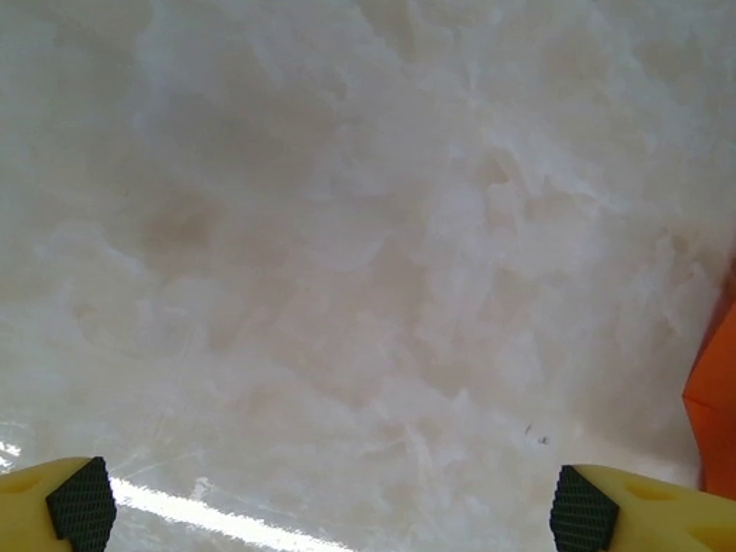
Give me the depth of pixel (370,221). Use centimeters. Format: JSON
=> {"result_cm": 19.7}
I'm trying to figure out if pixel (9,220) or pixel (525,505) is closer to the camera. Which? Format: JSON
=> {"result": "pixel (9,220)"}
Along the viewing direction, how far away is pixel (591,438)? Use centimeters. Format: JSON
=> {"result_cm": 24.1}
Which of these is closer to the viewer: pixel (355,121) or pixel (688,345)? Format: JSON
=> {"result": "pixel (355,121)"}
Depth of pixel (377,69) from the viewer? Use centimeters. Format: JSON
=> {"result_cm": 19.3}
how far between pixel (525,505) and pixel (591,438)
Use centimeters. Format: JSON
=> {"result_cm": 4.0}
